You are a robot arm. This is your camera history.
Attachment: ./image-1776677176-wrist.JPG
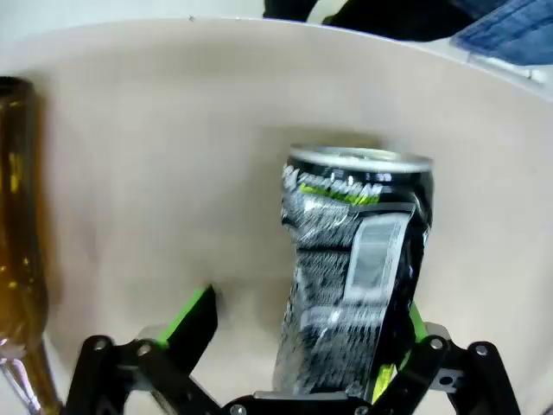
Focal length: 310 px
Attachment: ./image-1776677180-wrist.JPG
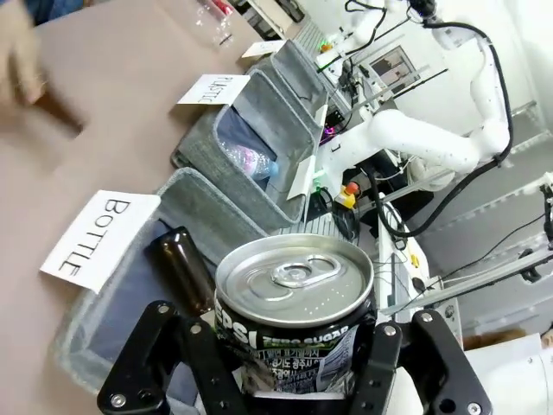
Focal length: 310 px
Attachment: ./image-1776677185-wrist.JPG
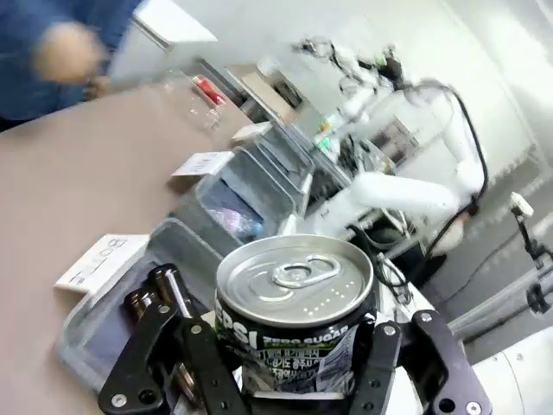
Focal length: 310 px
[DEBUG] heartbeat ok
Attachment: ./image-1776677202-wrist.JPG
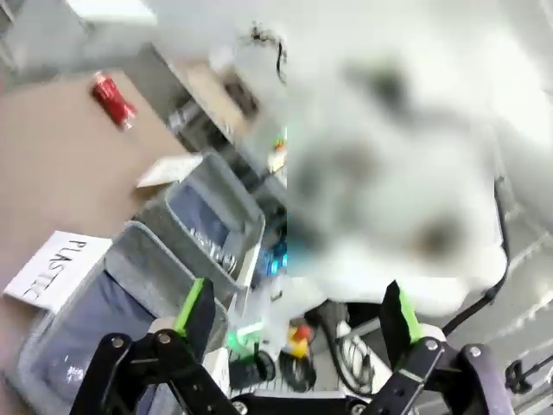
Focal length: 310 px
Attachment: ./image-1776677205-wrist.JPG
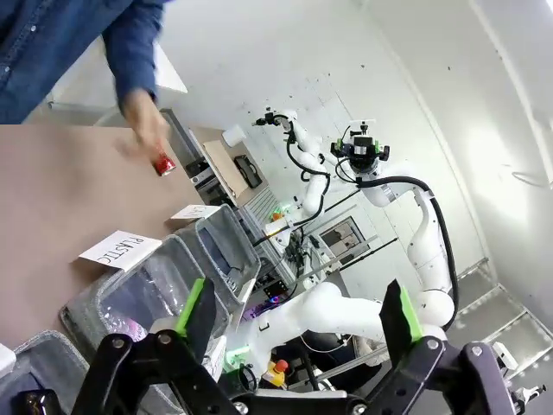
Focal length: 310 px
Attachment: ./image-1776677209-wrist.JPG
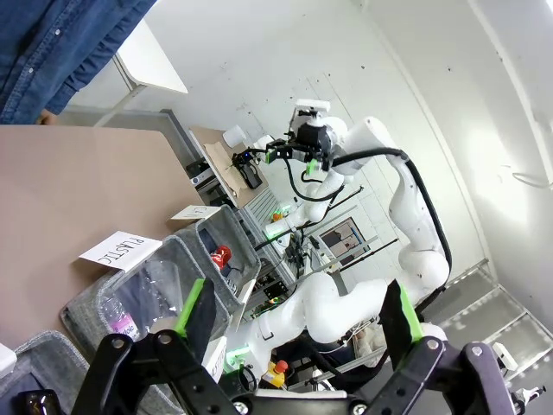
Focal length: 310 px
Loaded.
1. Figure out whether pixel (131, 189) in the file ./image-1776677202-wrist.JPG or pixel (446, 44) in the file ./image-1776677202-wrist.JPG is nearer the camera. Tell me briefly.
Looks like pixel (131, 189) in the file ./image-1776677202-wrist.JPG.
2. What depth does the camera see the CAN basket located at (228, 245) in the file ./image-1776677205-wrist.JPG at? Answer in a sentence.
The depth is 0.956 meters.
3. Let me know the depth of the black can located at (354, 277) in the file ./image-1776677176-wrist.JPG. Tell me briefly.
Close to 0.096 meters.
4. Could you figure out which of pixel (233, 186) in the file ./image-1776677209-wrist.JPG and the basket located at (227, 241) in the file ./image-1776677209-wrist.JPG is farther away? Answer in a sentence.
The more distant is pixel (233, 186) in the file ./image-1776677209-wrist.JPG.
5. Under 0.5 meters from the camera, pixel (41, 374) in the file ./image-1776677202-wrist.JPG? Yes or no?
yes
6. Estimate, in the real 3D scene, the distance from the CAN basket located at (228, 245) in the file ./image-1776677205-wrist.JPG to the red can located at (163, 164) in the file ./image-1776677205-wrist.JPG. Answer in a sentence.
That's roughly 0.315 meters.
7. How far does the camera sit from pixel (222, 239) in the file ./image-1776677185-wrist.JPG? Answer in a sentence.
The camera is 0.578 meters from pixel (222, 239) in the file ./image-1776677185-wrist.JPG.
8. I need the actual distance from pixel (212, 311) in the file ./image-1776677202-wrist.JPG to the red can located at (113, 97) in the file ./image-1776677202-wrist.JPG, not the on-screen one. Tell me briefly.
Just about 0.631 meters.
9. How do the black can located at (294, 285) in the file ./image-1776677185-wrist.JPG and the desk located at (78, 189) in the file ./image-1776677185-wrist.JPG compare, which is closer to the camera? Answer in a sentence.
The black can is nearer the lens.
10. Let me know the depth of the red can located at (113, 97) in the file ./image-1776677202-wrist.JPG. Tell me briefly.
About 0.587 meters.
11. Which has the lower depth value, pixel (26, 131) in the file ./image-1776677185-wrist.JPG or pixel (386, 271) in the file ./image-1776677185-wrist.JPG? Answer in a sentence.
Pixel (26, 131) in the file ./image-1776677185-wrist.JPG is the nearer one.
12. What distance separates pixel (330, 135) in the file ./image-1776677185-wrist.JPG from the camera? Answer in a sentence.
It's about 2.184 meters away.
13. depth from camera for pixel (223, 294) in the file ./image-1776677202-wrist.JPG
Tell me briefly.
Maybe 0.526 meters.
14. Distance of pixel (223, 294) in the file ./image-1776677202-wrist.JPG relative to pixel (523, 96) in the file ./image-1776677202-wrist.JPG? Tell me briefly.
Approximately 2.546 meters.
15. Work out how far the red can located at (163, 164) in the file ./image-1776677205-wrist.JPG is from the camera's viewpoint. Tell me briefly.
About 0.846 meters from the camera.
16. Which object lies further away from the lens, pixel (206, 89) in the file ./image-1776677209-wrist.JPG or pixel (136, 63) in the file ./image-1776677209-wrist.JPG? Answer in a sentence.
Pixel (206, 89) in the file ./image-1776677209-wrist.JPG is further.
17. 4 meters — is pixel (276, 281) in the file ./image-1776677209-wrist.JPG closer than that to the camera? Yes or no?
yes
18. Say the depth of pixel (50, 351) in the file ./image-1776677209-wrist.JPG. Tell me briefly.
0.286 meters.
